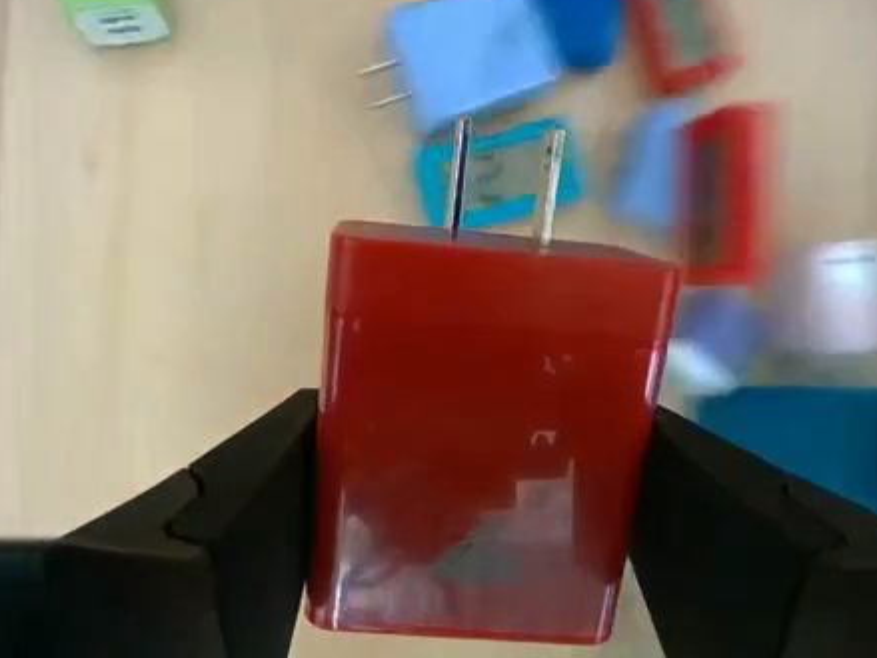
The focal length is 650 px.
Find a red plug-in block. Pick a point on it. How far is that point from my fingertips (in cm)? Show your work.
Where the fingertips would meet: pixel (461, 417), depth ≈ 11.0 cm
Red plug-in block: pixel (480, 439), depth ≈ 8.3 cm
Ahead = object depth - fingertip depth = 8.3 - 11.0 = -2.7 cm
Right of the fingertips ≈ 0.0 cm
Down from the fingertips ≈ -0.2 cm
Distance = √(ahead² + right² + down²) = √((-2.7)² + 0.0² + (-0.2)²) = 2.7 cm
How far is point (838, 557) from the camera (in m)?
0.057
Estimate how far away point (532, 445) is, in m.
0.083
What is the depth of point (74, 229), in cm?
23.9
